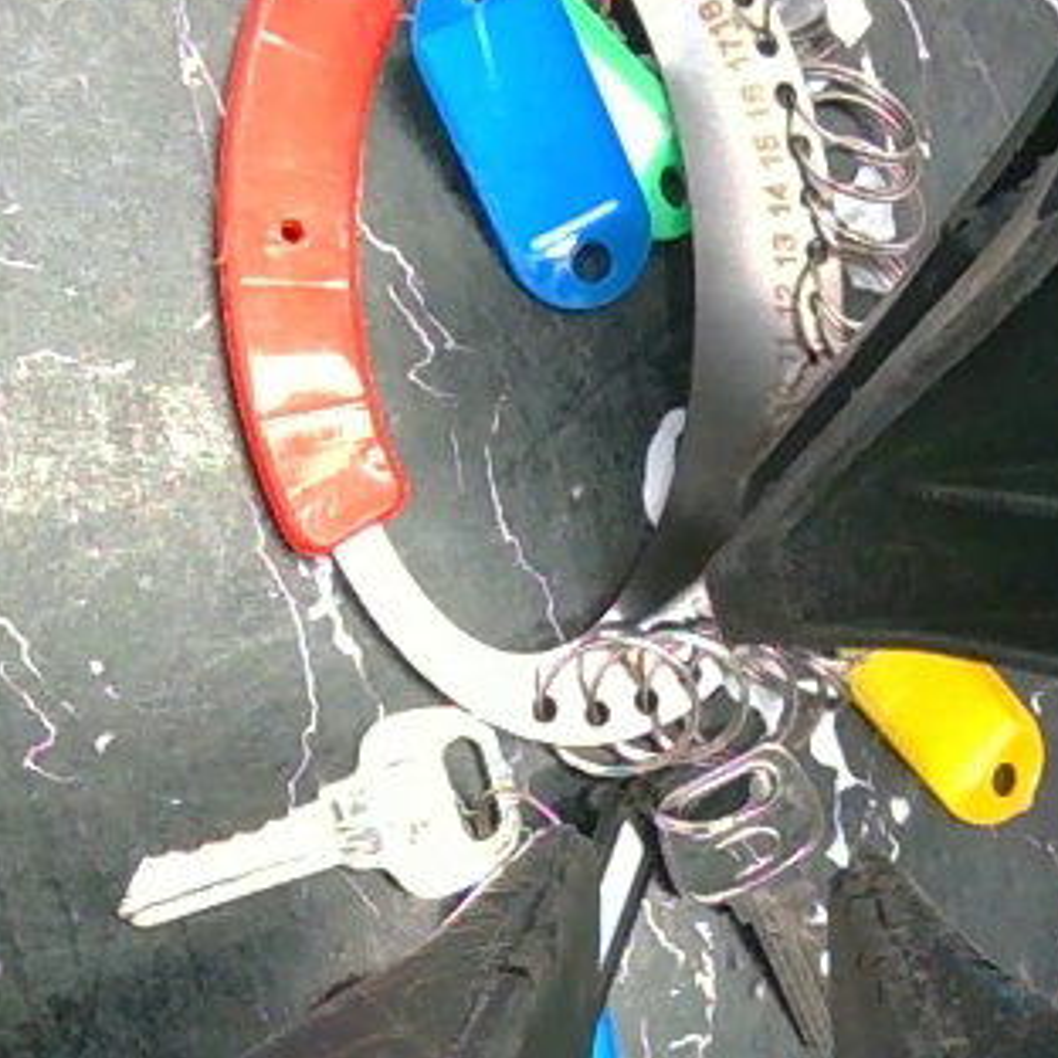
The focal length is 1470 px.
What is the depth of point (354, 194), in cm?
19.3
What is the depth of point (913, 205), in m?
0.246
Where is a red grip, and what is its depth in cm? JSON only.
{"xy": [320, 11], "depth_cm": 19.0}
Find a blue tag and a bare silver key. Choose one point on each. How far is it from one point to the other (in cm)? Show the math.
Blue tag: at (490, 35), depth ≈ 19.4 cm
Bare silver key: at (391, 825), depth ≈ 19.7 cm
Gap in the image plane ≈ 10.6 cm
Depth gap = 19.7 - 19.4 = 0.3 cm
Total distance = sqrt(gap in the image plane^2 + depth gap^2) = sqrt(10.6^2 + 0.3^2) = 10.6 cm
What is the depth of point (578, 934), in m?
0.131
